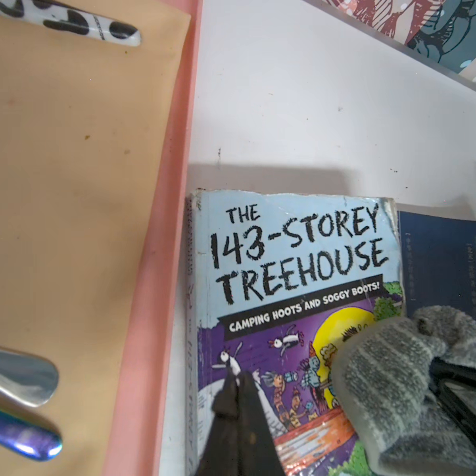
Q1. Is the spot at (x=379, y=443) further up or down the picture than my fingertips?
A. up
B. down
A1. B

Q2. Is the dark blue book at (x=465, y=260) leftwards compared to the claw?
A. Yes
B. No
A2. B

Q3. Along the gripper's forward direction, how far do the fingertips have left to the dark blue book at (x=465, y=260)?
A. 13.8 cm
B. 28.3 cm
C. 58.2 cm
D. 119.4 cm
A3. A

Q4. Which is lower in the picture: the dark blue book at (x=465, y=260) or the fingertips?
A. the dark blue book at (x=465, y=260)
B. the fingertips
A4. B

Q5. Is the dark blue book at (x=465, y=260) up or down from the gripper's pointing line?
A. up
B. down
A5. B

